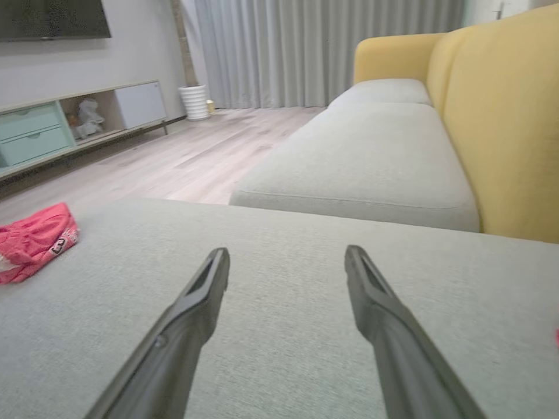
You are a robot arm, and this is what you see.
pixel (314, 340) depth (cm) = 25
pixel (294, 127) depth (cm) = 278
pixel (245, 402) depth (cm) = 21
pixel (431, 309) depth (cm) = 27
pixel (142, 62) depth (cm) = 303
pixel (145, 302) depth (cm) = 31
